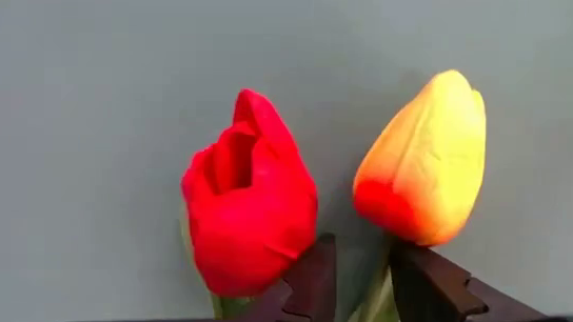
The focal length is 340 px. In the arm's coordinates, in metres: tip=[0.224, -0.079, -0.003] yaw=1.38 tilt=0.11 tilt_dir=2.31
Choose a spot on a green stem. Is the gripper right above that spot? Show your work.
Green stem: at (368, 317)
Spot straight below the gripper: (368, 242)
Error right in the image ≈ -0.002 m
Error up in the image ≈ -0.023 m
Image right, in the arm's axes = (cos(yaw), sin(yaw)) = (cos(1.38), sin(1.38)) = (0.190, 0.982)
Image up, in the arm's axes = (-sin(yaw), cos(yaw)) = (-0.982, 0.190)
Move = error right * image right + error up * image up = -0.002 * (0.190, 0.982) + (-0.023) * (-0.982, 0.190) = (0.022, -0.006) m
Goal = tip + move = (0.224, -0.079) + (0.022, -0.006) = (0.246, -0.085) m
Distance to move = sqrt(0.022^2 + (-0.006)^2) = 0.023 m
Lined up (within 0.02 m)? 0.023 >= 0.02, so no
